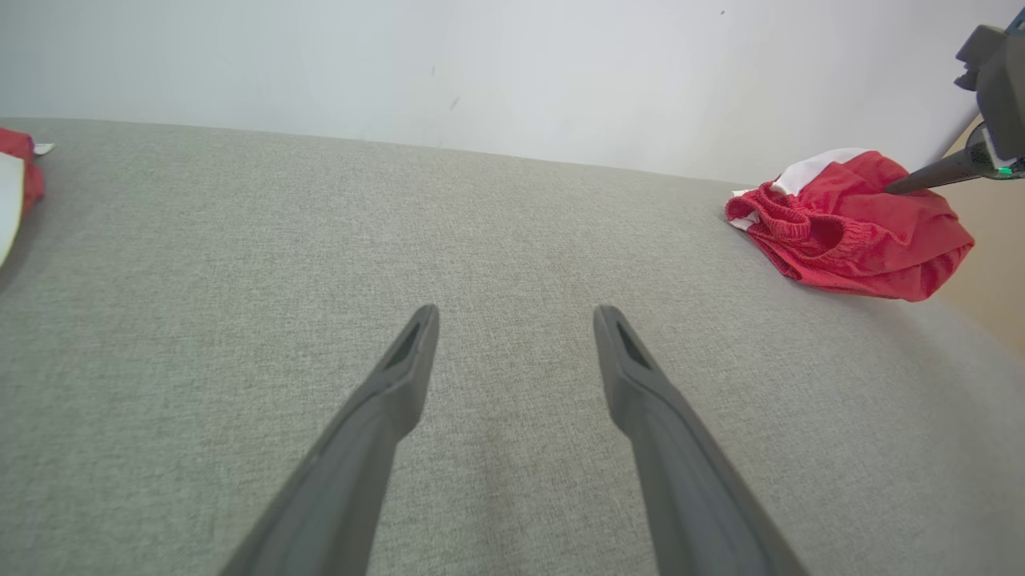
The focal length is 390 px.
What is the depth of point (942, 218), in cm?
28.6
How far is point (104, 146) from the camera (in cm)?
25.0
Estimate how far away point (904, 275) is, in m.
0.309
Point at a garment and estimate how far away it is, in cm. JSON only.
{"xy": [849, 232], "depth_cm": 30.9}
